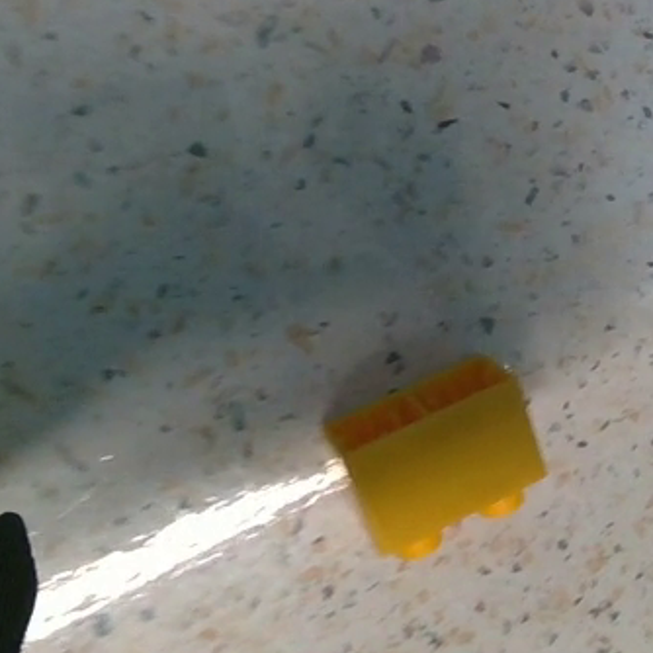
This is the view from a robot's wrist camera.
required lateral move for the yellow lego = right
the yellow lego forward offset from fingertips along the approach axis = 1.1 inches
